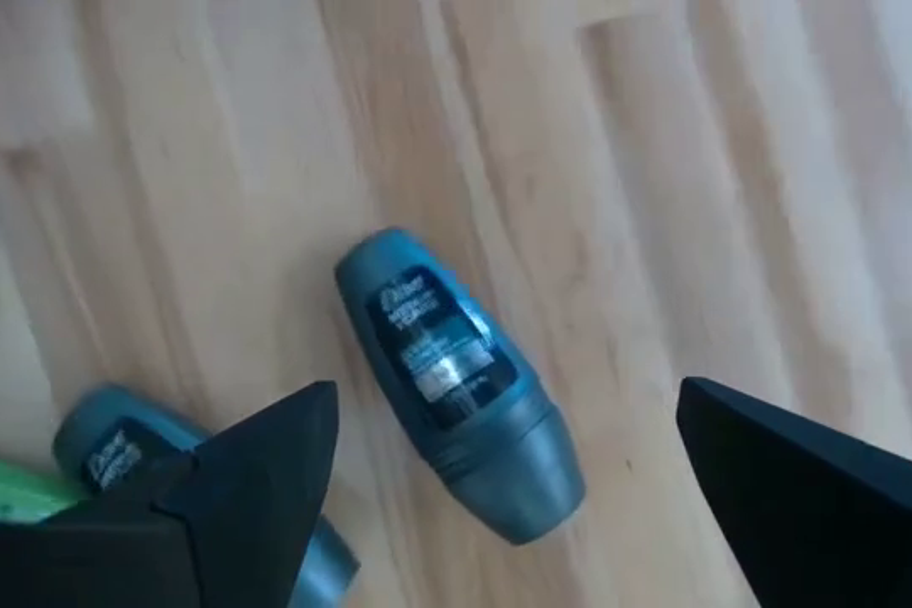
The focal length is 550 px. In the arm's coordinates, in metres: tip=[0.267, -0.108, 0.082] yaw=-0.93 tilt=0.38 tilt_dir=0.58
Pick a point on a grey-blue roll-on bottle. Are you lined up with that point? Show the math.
Grey-blue roll-on bottle: pixel (456, 387)
Spot straight below the gripper: (499, 371)
Gap right in the image ≈ -0.012 m
Gap up in the image ≈ -0.005 m
Image right, in the arm's axes = (cos(yaw), sin(yaw)) = (cos(-0.93), sin(-0.93)) = (0.598, -0.802)
Image up, in the arm's axes = (-sin(yaw), cos(yaw)) = (0.802, 0.598)
Move = gap right * image right + gap up * image up = -0.012 * (0.598, -0.802) + (-0.005) * (0.802, 0.598) = (-0.011, 0.007) m
Target = tip + move = (0.267, -0.108) + (-0.011, 0.007) = (0.256, -0.101) m
Distance to move = sqrt((-0.011)^2 + 0.007^2) = 0.013 m
Lined up (within 0.02 m)? 0.013 < 0.02, so yes
